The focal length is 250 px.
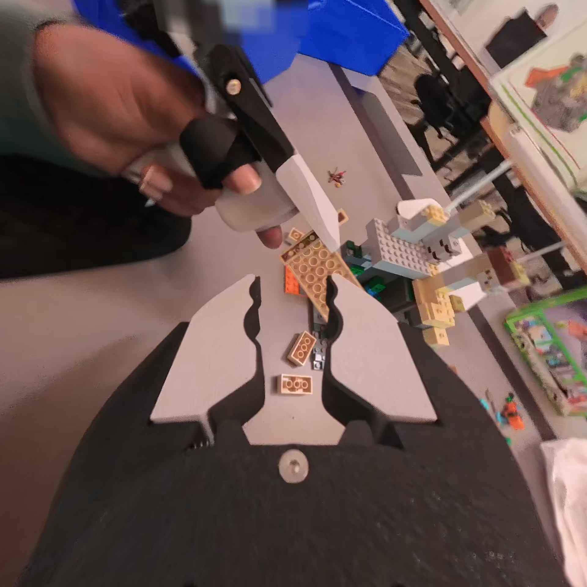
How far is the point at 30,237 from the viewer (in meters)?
0.171

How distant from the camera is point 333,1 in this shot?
439 mm

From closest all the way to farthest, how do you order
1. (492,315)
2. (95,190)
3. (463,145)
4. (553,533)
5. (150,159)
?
(150,159), (95,190), (553,533), (492,315), (463,145)

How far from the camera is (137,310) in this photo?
0.201 meters

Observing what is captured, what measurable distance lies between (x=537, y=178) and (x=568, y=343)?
0.282 metres

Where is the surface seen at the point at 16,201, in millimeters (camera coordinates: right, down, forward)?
(-196, -65, 174)

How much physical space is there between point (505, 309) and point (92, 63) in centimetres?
67.3

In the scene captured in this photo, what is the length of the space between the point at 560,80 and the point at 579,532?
600 mm

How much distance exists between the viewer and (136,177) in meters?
0.159

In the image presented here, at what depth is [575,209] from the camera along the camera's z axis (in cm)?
31.1

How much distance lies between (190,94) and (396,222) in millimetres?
186

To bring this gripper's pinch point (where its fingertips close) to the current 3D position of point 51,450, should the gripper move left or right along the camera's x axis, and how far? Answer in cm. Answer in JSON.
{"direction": "left", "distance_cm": 14.8}

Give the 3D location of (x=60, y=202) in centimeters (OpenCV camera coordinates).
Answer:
(-17.7, -6.9, 18.7)

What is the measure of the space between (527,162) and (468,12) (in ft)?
17.732

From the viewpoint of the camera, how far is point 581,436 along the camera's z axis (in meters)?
0.454

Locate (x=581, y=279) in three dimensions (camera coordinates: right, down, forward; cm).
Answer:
(141.3, -6.7, 120.6)

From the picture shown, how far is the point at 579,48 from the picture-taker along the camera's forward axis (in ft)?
1.022

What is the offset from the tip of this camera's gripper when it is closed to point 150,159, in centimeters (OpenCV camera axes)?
(-8.7, -7.3, 0.6)

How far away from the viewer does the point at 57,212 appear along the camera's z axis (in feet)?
0.603

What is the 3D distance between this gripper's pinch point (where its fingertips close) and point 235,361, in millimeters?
76

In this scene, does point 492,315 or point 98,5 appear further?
point 492,315

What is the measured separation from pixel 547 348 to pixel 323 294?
51.1 centimetres

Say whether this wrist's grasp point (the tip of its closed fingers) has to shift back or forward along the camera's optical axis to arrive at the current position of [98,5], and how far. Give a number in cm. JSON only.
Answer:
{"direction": "forward", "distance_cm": 11.4}

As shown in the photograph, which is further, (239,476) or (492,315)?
(492,315)

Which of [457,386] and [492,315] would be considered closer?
[457,386]

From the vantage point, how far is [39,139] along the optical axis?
0.135 metres

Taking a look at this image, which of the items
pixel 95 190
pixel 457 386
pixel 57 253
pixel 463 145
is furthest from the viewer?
pixel 463 145
